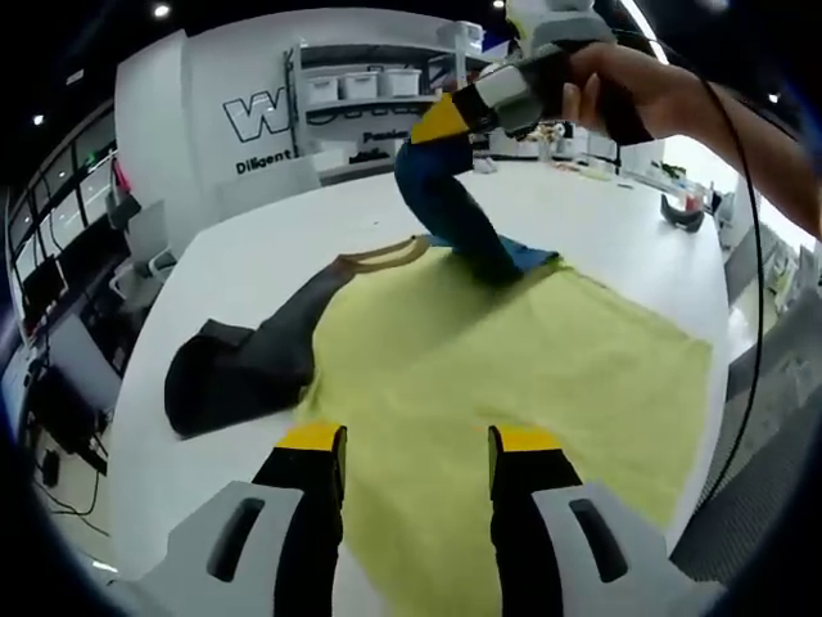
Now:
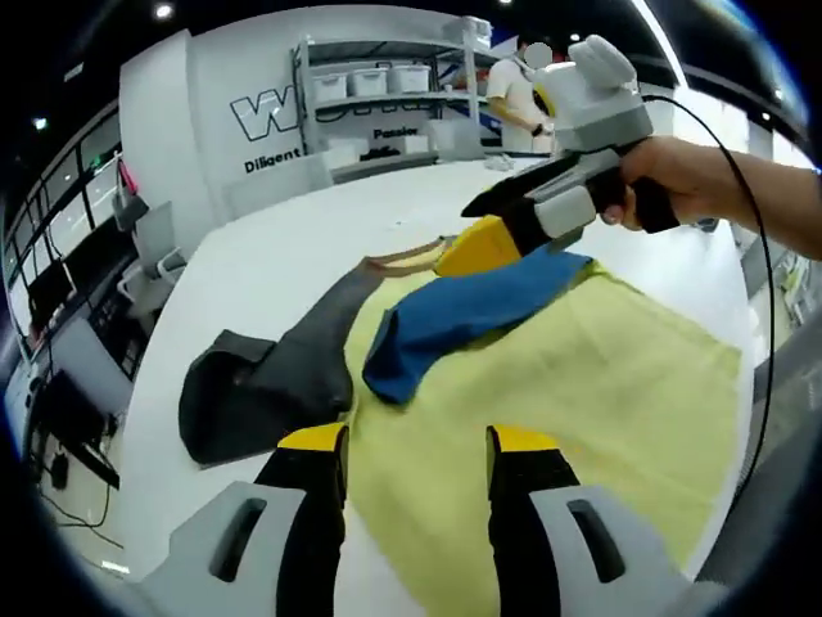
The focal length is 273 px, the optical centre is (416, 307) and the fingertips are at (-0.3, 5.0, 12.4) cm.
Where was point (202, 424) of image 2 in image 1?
[185, 401]
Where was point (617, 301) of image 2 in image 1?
[582, 295]
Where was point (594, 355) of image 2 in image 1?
[560, 348]
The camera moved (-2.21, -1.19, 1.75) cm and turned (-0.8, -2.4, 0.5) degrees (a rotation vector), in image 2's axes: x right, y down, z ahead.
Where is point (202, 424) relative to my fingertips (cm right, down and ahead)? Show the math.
Same point in image 1: (185, 401)
Lens distortion: too large to triangulate
Estimated depth ≈ 14.8 cm
Right of the camera ≈ -16.7 cm
Down from the camera ≈ 9.1 cm
Offset = (right, down, depth) - fingertips = (-16.7, 9.1, 14.8) - (-0.3, 5.0, 12.4) = (-16.4, 4.1, 2.4) cm
Between the fingers? no
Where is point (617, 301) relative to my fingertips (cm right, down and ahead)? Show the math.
Same point in image 1: (582, 295)
Lens distortion: too large to triangulate
Estimated depth ≈ 23.8 cm
Right of the camera ≈ 21.8 cm
Down from the camera ≈ -0.7 cm
Offset = (right, down, depth) - fingertips = (21.8, -0.7, 23.8) - (-0.3, 5.0, 12.4) = (22.1, -5.7, 11.4) cm
Between the fingers? no
